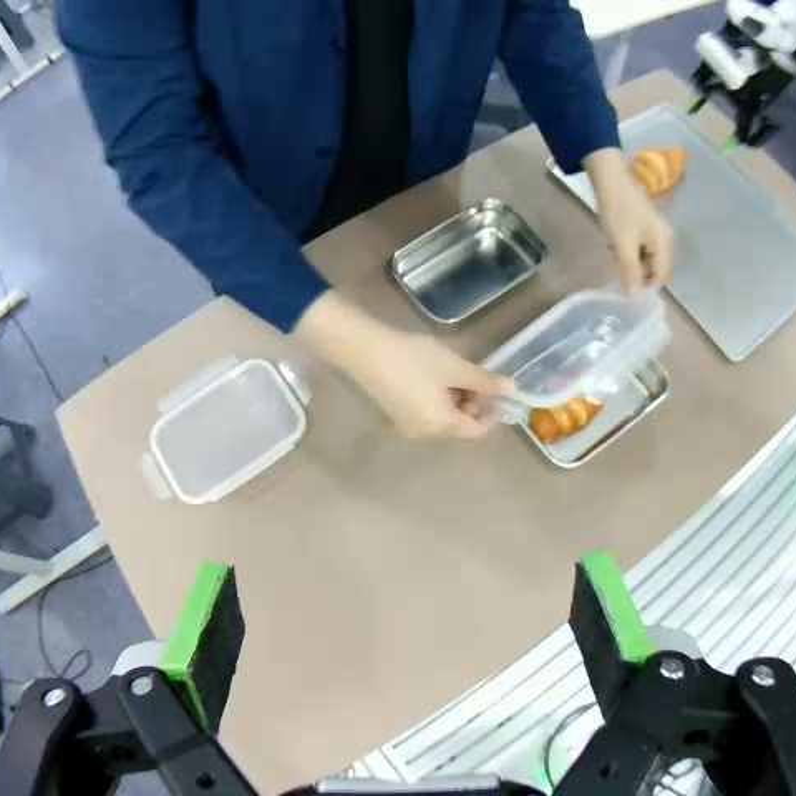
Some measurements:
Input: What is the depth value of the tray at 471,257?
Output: Approximately 31.6 inches.
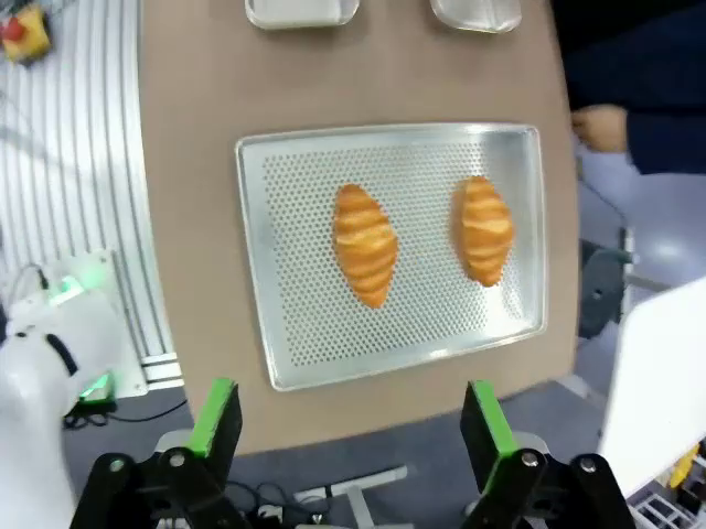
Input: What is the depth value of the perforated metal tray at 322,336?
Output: Approximately 19.3 inches.
